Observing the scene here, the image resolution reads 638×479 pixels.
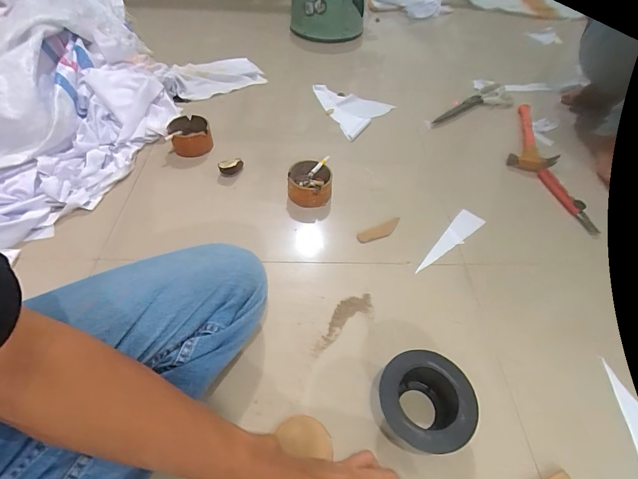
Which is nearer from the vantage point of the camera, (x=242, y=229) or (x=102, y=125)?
(x=242, y=229)

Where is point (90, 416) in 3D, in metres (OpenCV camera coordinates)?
(-0.182, 0.141, 0.279)

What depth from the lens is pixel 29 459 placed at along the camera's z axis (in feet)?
1.00

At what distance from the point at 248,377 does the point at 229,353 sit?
55 millimetres

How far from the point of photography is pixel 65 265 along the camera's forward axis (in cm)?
54.7

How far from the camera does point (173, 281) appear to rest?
15.44 inches

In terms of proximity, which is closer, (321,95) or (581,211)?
(581,211)

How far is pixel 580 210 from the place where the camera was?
689 millimetres

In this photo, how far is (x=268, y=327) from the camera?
0.50 meters

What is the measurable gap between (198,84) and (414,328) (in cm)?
83.8

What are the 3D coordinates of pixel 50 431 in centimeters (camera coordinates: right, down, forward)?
(-21.0, 15.0, 27.3)

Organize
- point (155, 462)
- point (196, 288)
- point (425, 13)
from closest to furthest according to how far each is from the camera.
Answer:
1. point (155, 462)
2. point (196, 288)
3. point (425, 13)

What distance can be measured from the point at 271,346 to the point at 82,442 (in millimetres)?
237

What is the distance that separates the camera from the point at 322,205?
661 millimetres

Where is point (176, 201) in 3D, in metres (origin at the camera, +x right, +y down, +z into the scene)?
(-0.275, -0.073, 0.673)

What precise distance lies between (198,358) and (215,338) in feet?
0.09

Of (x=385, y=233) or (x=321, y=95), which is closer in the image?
(x=385, y=233)

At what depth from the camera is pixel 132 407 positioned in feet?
0.94

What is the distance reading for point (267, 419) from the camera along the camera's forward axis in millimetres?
429

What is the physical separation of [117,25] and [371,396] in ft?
3.80

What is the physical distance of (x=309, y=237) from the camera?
0.61 metres

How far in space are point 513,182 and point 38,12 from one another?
3.713 ft

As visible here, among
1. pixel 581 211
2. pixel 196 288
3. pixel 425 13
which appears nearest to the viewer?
pixel 196 288
